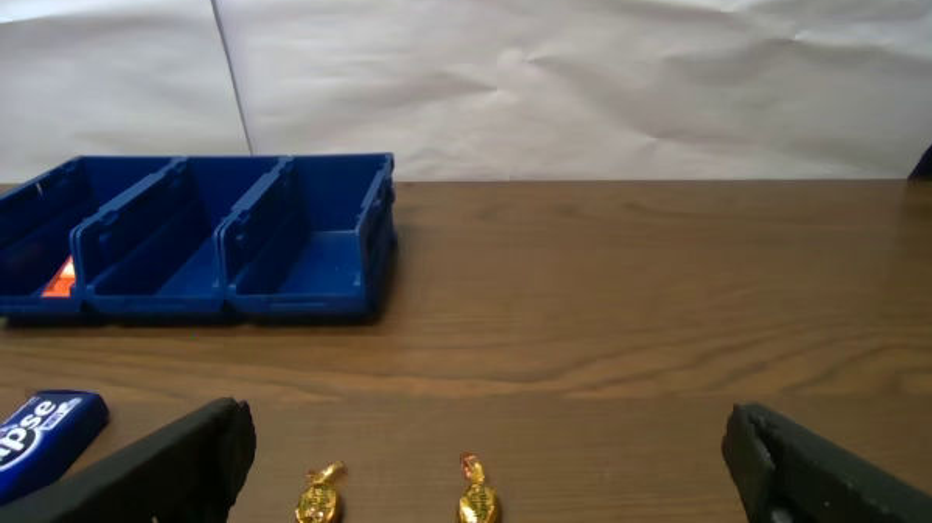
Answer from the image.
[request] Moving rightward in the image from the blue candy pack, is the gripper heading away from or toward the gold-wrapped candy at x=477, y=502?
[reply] Toward
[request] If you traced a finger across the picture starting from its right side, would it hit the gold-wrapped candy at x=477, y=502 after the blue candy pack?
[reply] No
